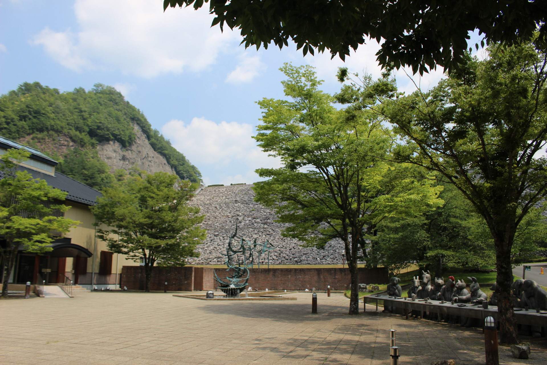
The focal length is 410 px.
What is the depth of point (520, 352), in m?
7.445
